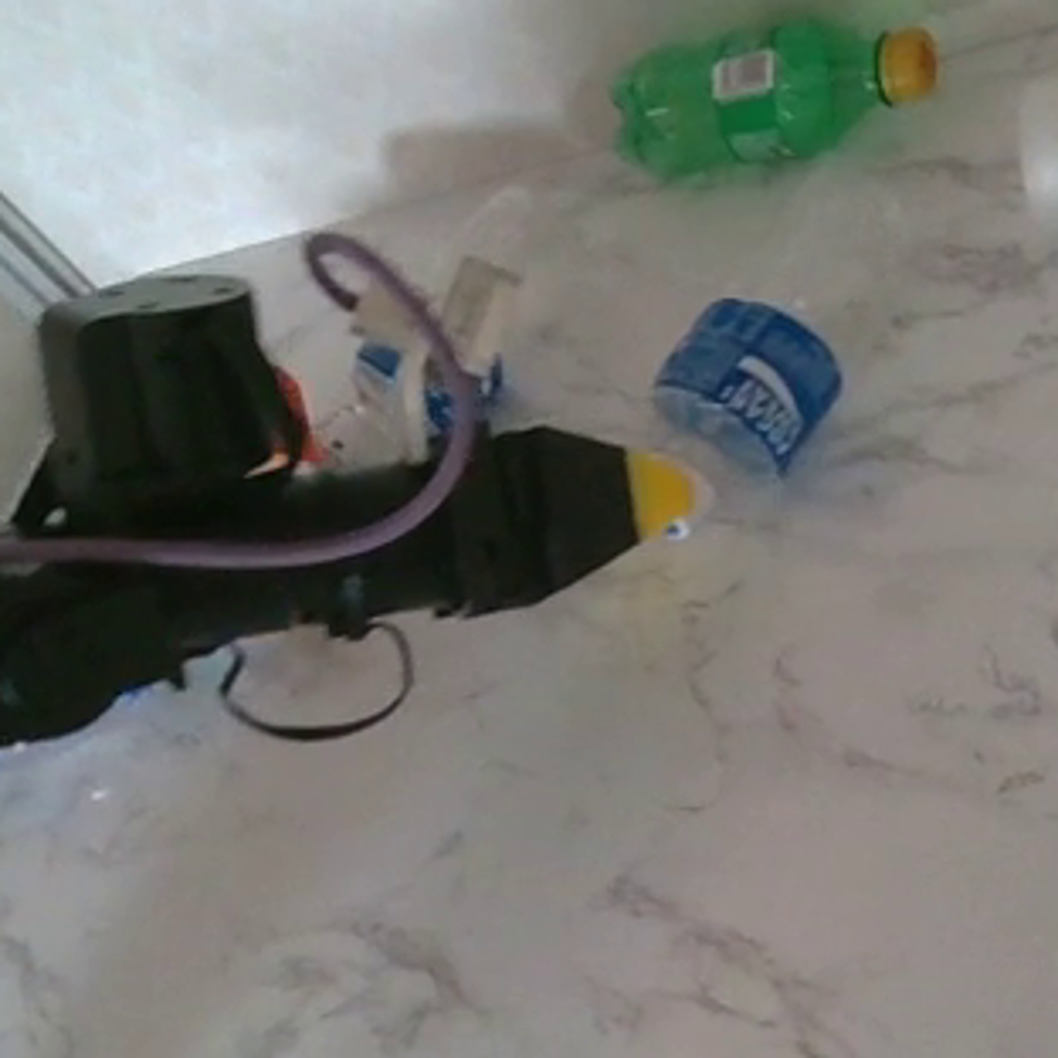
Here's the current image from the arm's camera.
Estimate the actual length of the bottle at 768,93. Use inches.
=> 6.0
